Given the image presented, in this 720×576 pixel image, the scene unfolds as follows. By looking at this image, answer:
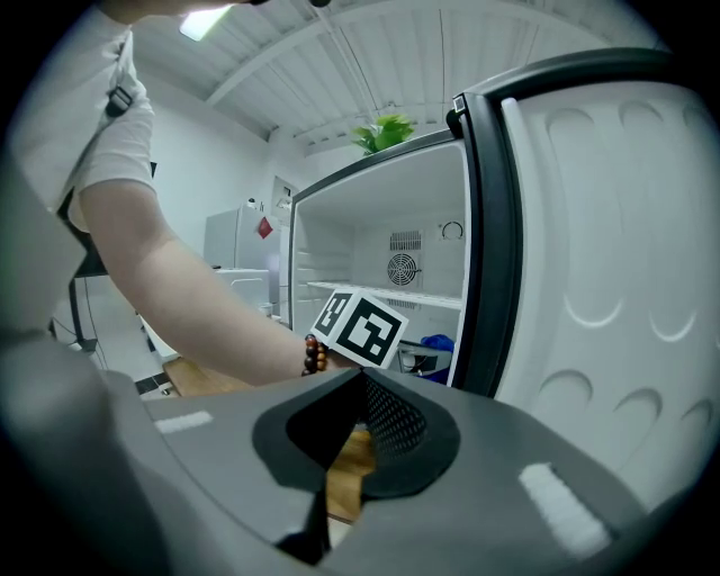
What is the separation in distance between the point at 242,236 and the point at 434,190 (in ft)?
4.657

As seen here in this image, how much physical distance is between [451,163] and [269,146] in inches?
103.51

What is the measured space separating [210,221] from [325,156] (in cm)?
203.6

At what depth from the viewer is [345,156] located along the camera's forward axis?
244.9cm

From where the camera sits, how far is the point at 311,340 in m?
0.181

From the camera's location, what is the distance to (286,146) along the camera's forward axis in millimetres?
1861

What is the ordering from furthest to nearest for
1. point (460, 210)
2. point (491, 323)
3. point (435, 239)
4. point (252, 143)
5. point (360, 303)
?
point (252, 143) → point (435, 239) → point (460, 210) → point (360, 303) → point (491, 323)

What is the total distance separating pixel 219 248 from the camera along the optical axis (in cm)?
117.8

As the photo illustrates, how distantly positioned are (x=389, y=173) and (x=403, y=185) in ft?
0.120

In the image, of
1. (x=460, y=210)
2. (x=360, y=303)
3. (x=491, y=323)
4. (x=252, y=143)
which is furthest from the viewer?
(x=252, y=143)

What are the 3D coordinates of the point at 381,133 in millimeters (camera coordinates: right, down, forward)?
(42, -341, 309)

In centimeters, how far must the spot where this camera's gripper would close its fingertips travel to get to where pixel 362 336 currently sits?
5.3

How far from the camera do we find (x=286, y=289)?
217.0 cm

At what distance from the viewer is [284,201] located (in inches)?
79.28

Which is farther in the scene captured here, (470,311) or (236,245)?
(236,245)

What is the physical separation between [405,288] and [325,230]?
26.6cm

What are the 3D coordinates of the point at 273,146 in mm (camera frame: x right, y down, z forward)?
(-1164, -1790, 1707)

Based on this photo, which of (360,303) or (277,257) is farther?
(277,257)

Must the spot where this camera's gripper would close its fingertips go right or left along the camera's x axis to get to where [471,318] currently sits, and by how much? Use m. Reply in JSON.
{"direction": "right", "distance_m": 0.094}

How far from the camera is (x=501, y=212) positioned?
91 mm

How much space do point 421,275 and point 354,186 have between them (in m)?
0.248

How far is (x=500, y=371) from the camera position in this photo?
92 mm

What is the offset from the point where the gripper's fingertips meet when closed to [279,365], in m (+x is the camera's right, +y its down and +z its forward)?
(-0.081, 0.032, 0.053)

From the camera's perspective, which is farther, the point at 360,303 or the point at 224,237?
the point at 224,237

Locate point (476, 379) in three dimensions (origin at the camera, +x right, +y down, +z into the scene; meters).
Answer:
(0.089, 0.075, 0.109)

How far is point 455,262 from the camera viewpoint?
1.139 feet

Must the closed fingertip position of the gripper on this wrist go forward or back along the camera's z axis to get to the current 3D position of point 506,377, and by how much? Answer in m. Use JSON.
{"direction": "back", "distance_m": 0.022}
